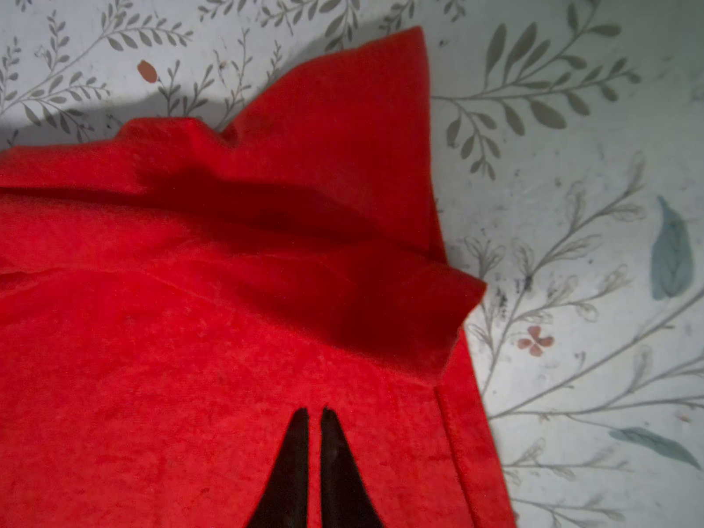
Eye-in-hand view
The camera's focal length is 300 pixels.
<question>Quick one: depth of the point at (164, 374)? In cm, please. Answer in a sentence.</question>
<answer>In this image, the depth of the point at (164, 374) is roughly 14.1 cm.</answer>
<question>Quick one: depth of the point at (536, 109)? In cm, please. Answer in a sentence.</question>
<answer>In this image, the depth of the point at (536, 109) is roughly 11.1 cm.</answer>
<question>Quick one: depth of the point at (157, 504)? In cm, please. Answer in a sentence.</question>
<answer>In this image, the depth of the point at (157, 504) is roughly 15.8 cm.</answer>
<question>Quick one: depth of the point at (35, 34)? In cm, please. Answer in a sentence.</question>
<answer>In this image, the depth of the point at (35, 34) is roughly 11.1 cm.</answer>
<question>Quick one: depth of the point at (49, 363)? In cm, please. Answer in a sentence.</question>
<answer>In this image, the depth of the point at (49, 363) is roughly 14.3 cm.</answer>
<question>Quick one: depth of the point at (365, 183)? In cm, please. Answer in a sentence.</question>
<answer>In this image, the depth of the point at (365, 183) is roughly 11.1 cm.</answer>
